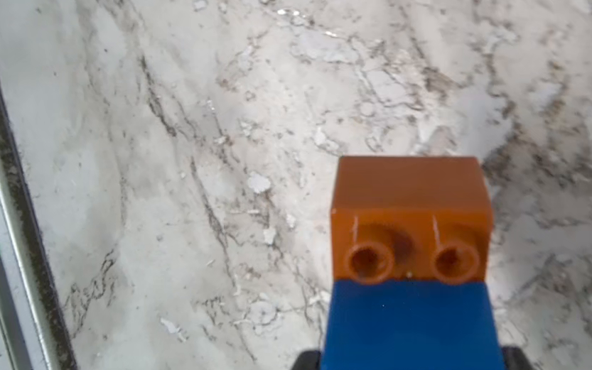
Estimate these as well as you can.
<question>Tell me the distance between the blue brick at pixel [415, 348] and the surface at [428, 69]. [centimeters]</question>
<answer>9.5</answer>
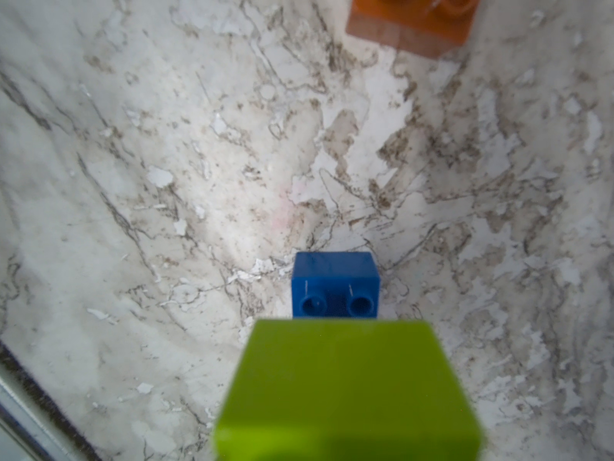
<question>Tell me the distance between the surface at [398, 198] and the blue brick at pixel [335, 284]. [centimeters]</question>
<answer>4.0</answer>
